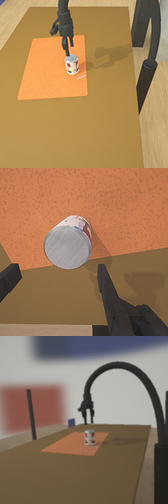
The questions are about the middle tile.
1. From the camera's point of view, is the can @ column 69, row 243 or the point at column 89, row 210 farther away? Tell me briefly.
Looks like the point at column 89, row 210.
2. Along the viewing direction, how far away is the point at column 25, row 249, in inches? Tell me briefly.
It's roughly 11.5 inches from the lens.
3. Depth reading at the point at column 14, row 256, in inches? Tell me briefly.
It's 11.9 inches away.
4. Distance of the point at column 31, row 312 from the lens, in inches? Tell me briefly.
I'd estimate 16.3 inches.
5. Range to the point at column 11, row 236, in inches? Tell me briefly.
Roughly 10.9 inches from the viewpoint.
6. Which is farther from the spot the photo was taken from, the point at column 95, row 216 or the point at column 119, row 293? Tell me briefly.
The point at column 119, row 293 is the more distant one.
